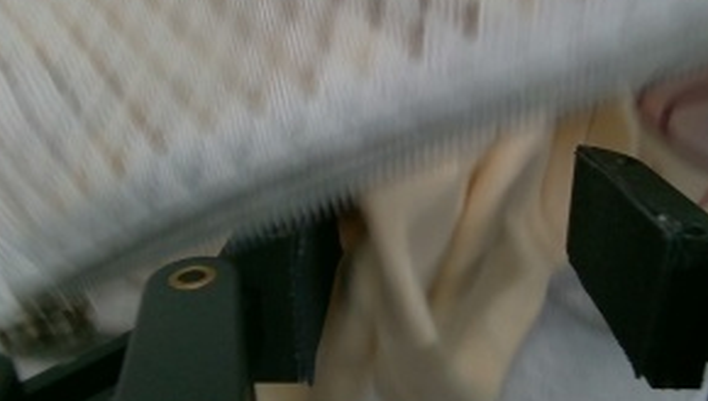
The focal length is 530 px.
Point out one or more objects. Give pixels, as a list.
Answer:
- white mesh bag [252,42]
- cream cloth [435,289]

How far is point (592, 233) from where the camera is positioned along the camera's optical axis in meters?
0.089

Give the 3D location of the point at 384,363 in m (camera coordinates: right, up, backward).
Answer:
(0.006, -0.032, -0.105)

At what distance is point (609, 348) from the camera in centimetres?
14.0

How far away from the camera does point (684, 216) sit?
0.071 m

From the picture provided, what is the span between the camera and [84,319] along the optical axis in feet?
0.324

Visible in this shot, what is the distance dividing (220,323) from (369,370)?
0.163 feet

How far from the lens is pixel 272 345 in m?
0.085

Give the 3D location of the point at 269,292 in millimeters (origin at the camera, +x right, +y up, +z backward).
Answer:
(-12, -14, -82)

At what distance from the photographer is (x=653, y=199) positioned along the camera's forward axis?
77 mm

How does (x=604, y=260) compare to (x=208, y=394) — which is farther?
(x=604, y=260)

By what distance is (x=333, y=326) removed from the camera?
0.103 m

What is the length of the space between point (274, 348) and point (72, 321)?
40 mm

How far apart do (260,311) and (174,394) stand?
0.093ft

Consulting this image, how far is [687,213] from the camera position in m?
0.073

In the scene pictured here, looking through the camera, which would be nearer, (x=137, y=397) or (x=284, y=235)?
(x=137, y=397)
